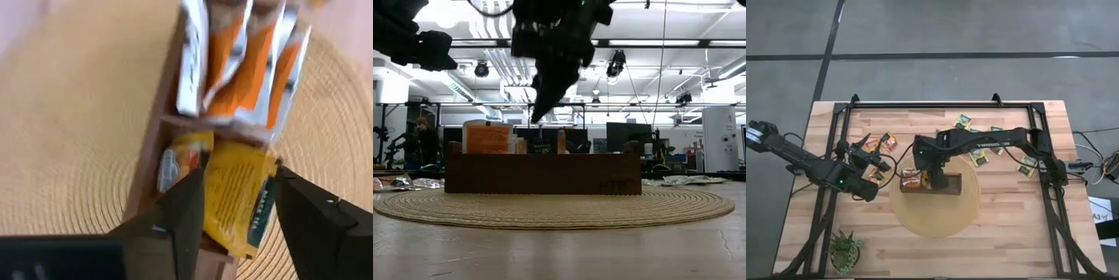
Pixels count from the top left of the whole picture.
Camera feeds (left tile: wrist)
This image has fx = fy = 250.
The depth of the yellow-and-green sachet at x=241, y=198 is 5.9 in.
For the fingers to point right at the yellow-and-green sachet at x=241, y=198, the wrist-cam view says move down.
